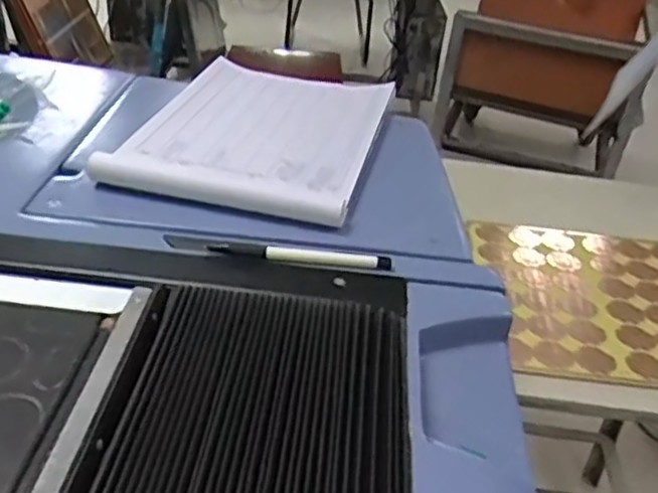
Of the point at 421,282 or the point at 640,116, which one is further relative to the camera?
the point at 640,116

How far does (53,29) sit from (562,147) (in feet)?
5.978

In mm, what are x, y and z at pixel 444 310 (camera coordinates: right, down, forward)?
(81, 45, 491)

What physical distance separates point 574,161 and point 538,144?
0.481ft

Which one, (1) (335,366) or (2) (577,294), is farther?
(2) (577,294)

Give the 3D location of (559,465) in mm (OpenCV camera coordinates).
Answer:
(481, 456, 1461)

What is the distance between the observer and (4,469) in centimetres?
36.2

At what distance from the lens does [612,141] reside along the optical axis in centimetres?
229.5

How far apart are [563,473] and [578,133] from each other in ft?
4.319

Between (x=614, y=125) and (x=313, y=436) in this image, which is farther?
(x=614, y=125)

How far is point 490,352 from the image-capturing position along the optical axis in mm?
493

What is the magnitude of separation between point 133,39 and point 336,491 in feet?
8.485

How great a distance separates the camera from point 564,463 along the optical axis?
1.455 m

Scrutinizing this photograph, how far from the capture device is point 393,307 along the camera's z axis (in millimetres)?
497

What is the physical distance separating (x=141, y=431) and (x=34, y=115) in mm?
447

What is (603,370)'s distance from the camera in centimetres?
77.7

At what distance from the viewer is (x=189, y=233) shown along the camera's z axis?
1.789ft

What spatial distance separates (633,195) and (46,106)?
857 mm

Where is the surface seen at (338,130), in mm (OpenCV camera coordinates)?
(9, -115, 694)

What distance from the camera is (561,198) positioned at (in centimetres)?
116.7

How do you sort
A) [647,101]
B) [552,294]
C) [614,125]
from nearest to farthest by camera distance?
[552,294] → [647,101] → [614,125]

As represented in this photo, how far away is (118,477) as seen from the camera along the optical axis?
363mm

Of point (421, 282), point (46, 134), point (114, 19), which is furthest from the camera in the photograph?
point (114, 19)
